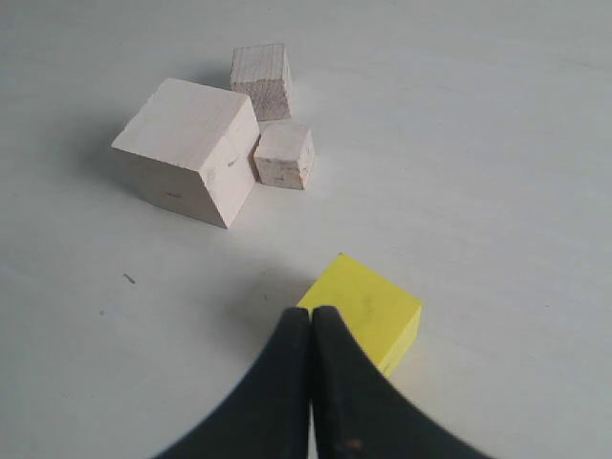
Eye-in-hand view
> distance camera the spot at pixel x=430, y=180
[centimeters] Number only.
39.5
> What's the straight distance from the spot at pixel x=436, y=63 over to the spot at pixel x=345, y=171 (centimeters)? Number only.
15.6
> Camera distance of the spot at pixel x=275, y=101 (centimeters)? Number only.
44.0
> Check whether the distance from the camera to the spot at pixel x=448, y=210 exceeds 20 centimetres.
Yes.
> In this picture, how far from the camera is the spot at pixel x=436, y=63 (centimeters)? Number only.
46.9
> how far is the spot at pixel x=275, y=101 from the spot at pixel x=448, y=210 in real life
[centimeters] Number only.
18.5
